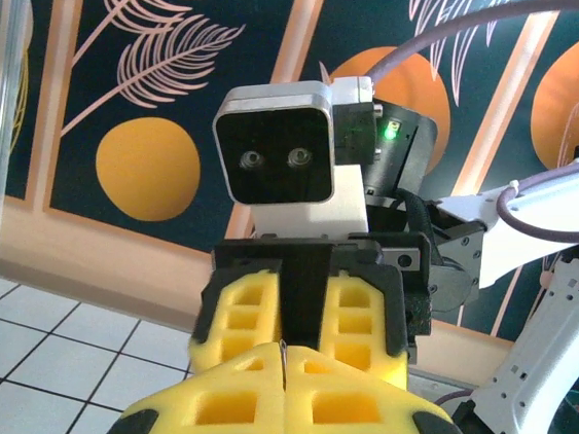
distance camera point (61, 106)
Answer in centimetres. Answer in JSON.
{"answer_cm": 64.8}
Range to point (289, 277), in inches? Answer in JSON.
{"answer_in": 6.8}
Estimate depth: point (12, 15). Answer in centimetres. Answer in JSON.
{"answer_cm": 59.3}
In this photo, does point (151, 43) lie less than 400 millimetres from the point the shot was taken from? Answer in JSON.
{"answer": false}
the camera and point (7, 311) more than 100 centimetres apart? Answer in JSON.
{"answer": false}
